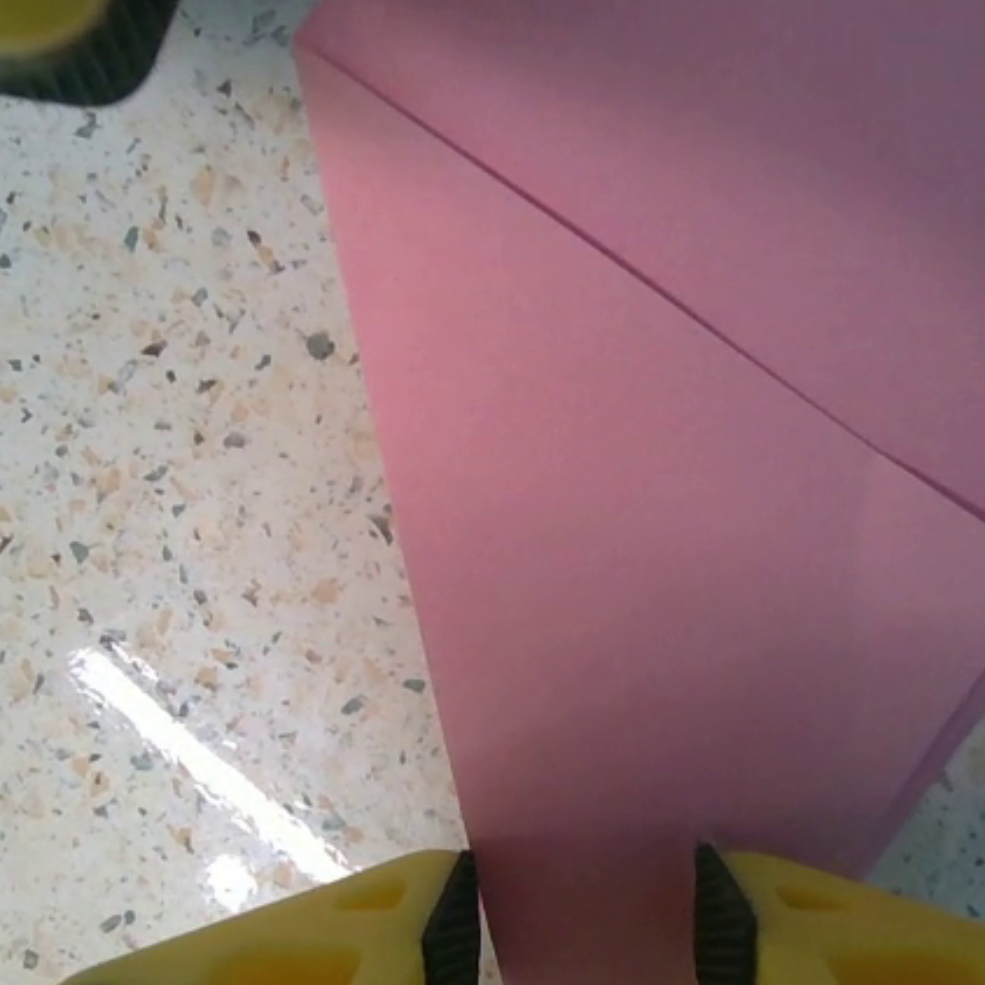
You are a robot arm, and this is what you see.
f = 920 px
does the gripper need to shift left to line up with the pink paper @ <759, 456>
True or false?

false

What is the depth value of the pink paper @ <759, 456> (inches)?

4.1

